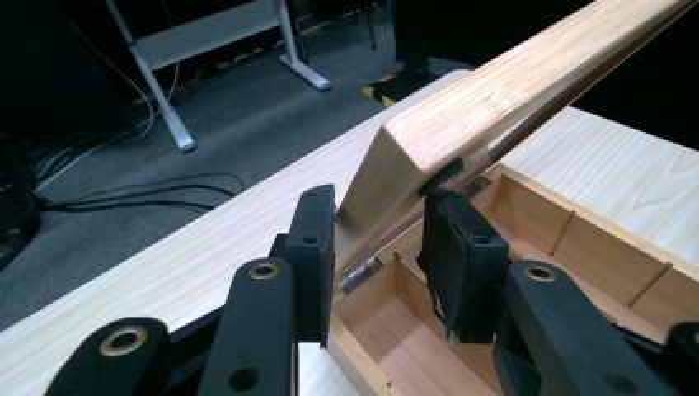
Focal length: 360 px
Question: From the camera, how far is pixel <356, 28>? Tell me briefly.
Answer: Close to 247 cm.

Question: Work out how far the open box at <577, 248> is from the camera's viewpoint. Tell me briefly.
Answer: That's 31 cm.

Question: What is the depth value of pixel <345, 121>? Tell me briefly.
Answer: The camera is 172 cm from pixel <345, 121>.

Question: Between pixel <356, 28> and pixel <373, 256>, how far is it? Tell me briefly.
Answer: Roughly 251 cm in a straight line.

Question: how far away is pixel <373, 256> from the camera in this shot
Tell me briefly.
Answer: It's about 29 cm away.

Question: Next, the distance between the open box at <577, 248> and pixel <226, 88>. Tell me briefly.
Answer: The distance is about 212 cm.

